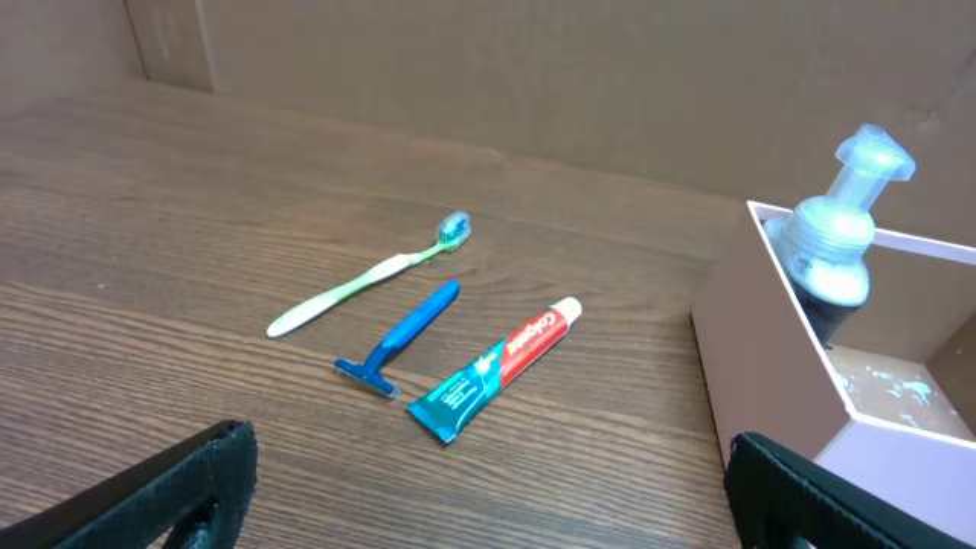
How far forward is the toothbrush at (x=455, y=226), measured from the fingertips along where the gripper points? Reply in plain English.
Answer:
Projected onto the approach axis, the distance from the fingertips to the toothbrush at (x=455, y=226) comes to 32.1 cm.
Relative to the gripper, how far over to the left or right is the toothbrush at (x=455, y=226)? Reply in plain English.
Answer:
Laterally, the toothbrush at (x=455, y=226) lies away from the gripper tips by 2.9 cm left.
